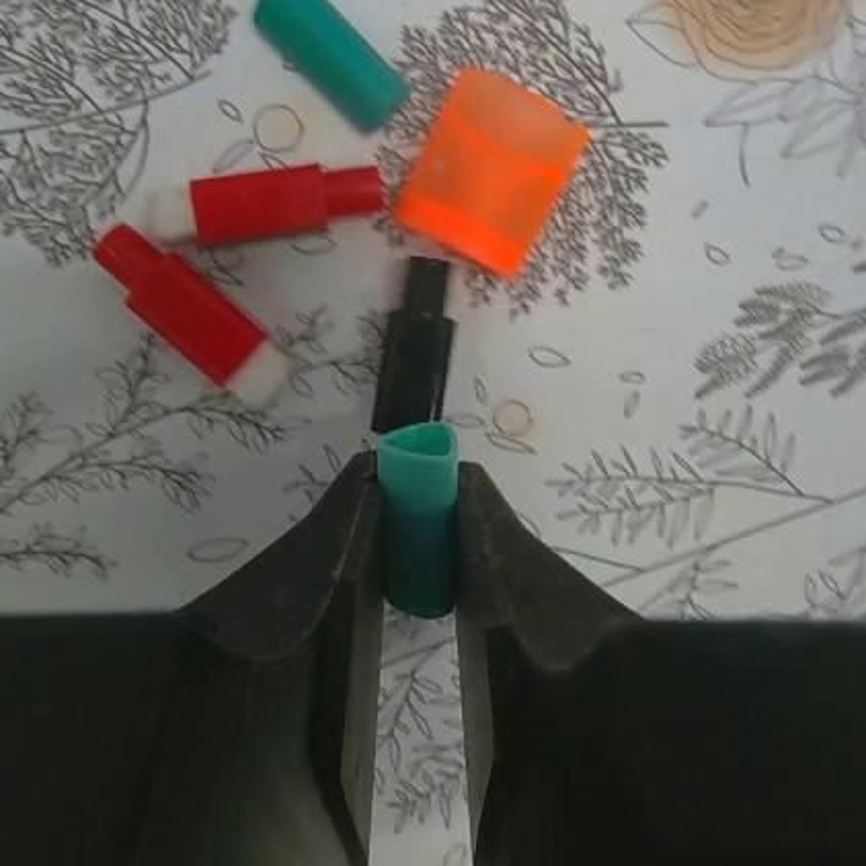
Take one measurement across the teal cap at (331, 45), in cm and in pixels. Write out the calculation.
Physical span ≈ 1.2 cm
Edges: (304, 73), (352, 25)
Apparent span = sqrt((352 - 304)^2 + (73 - 25)^2) = 68 px
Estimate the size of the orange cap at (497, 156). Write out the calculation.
Physical span ≈ 3.1 cm
Edges: (451, 248), (531, 92)
Apparent span = sqrt((531 - 451)^2 + (248 - 92)^2) = 175 px
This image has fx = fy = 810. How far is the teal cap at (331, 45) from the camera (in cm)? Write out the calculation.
Distance = focal length * physical span / apparent span = 810 * 1.2 / 68 = 14.3 cm
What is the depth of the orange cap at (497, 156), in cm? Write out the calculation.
Distance = focal length * physical span / apparent span = 810 * 3.1 / 175 = 14.3 cm
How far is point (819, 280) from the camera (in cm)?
16.4
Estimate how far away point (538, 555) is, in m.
0.096
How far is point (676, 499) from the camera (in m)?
0.167
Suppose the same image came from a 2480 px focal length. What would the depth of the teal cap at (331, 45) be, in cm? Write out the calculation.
Distance = focal length * physical span / apparent span = 2480 * 1.2 / 68 = 43.8 cm
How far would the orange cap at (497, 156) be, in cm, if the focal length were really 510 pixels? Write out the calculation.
Distance = focal length * physical span / apparent span = 510 * 3.1 / 175 = 9.0 cm
